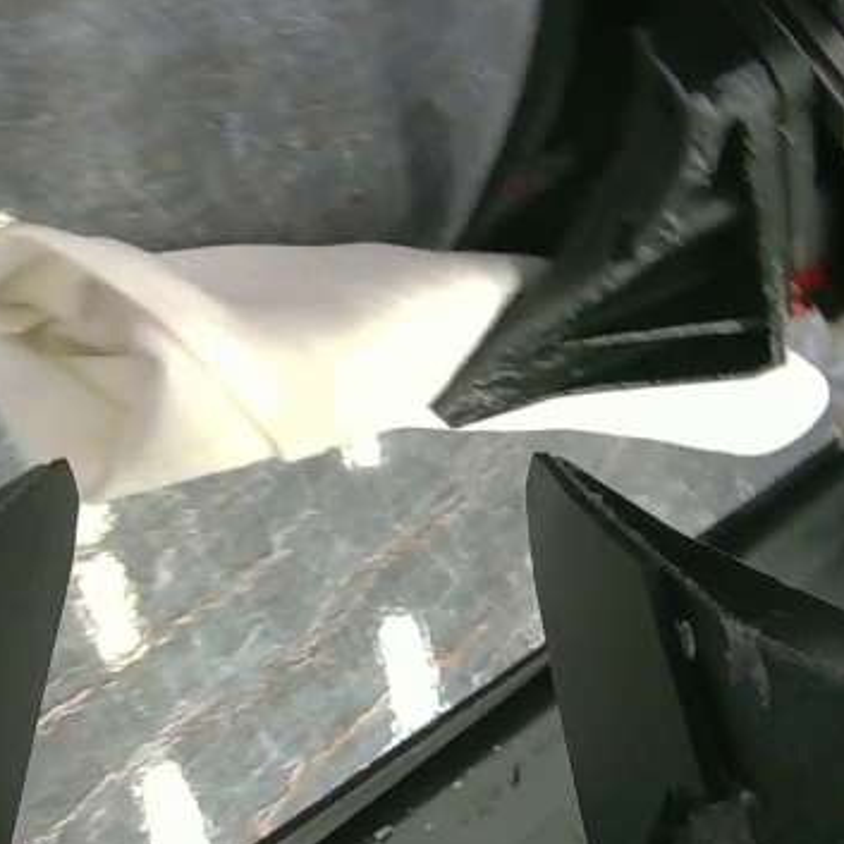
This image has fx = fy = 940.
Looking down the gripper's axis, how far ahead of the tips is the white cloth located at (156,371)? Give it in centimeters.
2.6 cm
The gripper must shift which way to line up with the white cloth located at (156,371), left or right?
left
